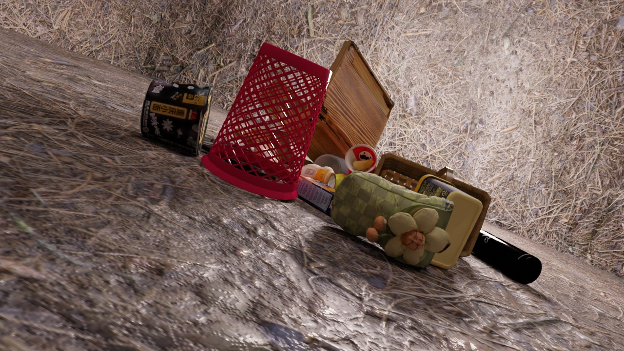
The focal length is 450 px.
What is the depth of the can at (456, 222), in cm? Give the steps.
Endpoints: (466, 193), (431, 264)
Real size: about 13.6 cm
Apparent size = sqrt((466 - 431)^2 + (264 - 193)^2) = 79 px
Distance from the camera = focal length * real size / apparent size = 450 * 13.6 / 79 = 77.5 cm
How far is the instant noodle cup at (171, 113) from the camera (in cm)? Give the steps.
Endpoints: (199, 85), (187, 152)
Real size: about 12.8 cm
Apparent size = sqrt((199 - 187)^2 + (152 - 85)^2) = 68 px
Distance from the camera = focal length * real size / apparent size = 450 * 12.8 / 68 = 84.7 cm
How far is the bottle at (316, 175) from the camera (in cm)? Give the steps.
Endpoints: (302, 168), (336, 181)
Real size: about 7.9 cm
Apparent size = sqrt((336 - 302)^2 + (181 - 168)^2) = 36 px
Distance from the camera = focal length * real size / apparent size = 450 * 7.9 / 36 = 98.8 cm
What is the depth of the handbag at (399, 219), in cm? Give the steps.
Endpoints: (331, 202), (450, 244)
Real size: about 18.9 cm
Apparent size = sqrt((450 - 331)^2 + (244 - 202)^2) = 126 px
Distance from the camera = focal length * real size / apparent size = 450 * 18.9 / 126 = 67.5 cm
